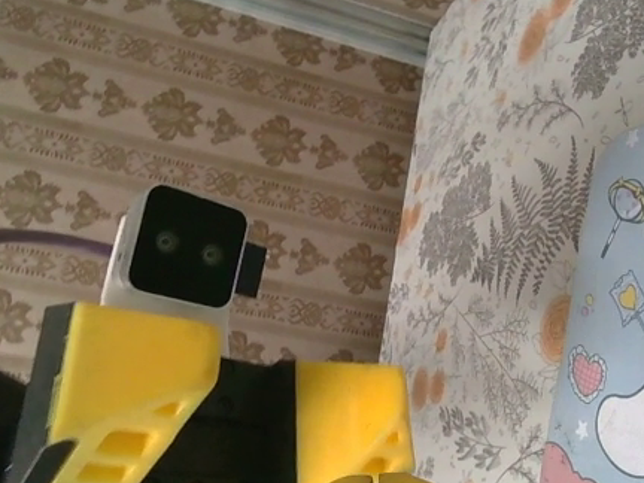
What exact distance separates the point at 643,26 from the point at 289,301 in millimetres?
523

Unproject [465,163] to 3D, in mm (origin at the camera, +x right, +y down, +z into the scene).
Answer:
(130, -70, 520)

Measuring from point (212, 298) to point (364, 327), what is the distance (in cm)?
54.2

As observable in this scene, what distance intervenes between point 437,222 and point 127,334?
458 mm

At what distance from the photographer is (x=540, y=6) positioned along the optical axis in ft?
1.44

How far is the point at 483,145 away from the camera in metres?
0.49

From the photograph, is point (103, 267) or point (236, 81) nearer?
point (103, 267)

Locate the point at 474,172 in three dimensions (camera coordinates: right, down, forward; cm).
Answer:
(13.1, -5.9, 49.6)

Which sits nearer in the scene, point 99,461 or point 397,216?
point 99,461

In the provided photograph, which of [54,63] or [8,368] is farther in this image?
[54,63]

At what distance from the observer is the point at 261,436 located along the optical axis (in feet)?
0.70

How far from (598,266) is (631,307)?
0.02 meters

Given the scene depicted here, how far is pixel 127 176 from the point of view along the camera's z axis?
0.73m

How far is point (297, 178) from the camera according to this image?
0.77 meters

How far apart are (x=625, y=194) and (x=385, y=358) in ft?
1.60

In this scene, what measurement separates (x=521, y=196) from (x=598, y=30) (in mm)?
115

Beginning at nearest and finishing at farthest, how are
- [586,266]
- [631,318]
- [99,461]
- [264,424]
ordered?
1. [99,461]
2. [631,318]
3. [586,266]
4. [264,424]

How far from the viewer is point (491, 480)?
35.7cm

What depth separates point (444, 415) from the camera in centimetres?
44.7

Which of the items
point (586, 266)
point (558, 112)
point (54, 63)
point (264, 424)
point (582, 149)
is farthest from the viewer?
point (54, 63)

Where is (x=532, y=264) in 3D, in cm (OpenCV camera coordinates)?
(13.6, 1.5, 36.7)

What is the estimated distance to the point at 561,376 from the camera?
0.19 m

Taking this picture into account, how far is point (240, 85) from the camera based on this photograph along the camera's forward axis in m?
0.77
